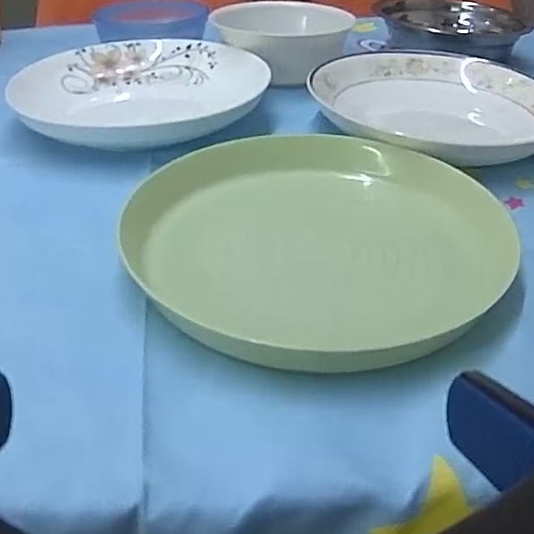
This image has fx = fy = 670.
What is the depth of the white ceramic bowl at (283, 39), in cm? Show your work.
Real span ≈ 8.9 cm
Edge pixels: (225, 44), (345, 44)
Span in pixels = 345 - 225 = 120 px
Depth = focal length × real span / span in pixels = 670 × 8.9 / 120 = 49.7 cm
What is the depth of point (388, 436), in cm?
20.9
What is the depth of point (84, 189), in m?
0.361
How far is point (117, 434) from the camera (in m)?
0.211
